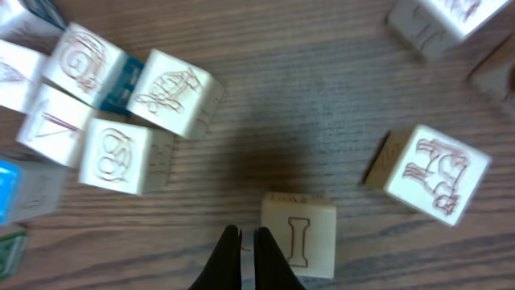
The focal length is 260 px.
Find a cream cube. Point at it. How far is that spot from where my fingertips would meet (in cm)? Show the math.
Where the fingertips would meet: at (254, 239), depth ~ 9.5 cm
Cream cube: at (175, 99), depth ~ 11.4 cm
Forward = object depth - fingertip depth = 11.4 - 9.5 = 1.9 cm
Right of the fingertips ~ -3.5 cm
Down from the fingertips ~ -5.4 cm
Straight-line distance = sqrt(forward**2 + right**2 + down**2) = sqrt(1.9**2 + (-3.5)**2 + (-5.4)**2) = 6.7 cm
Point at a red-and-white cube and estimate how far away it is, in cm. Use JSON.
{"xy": [435, 23], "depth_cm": 10.8}
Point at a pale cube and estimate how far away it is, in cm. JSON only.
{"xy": [22, 61], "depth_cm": 12.4}
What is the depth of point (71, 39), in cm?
12.1
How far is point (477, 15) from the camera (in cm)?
10.1
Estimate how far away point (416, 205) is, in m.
0.10
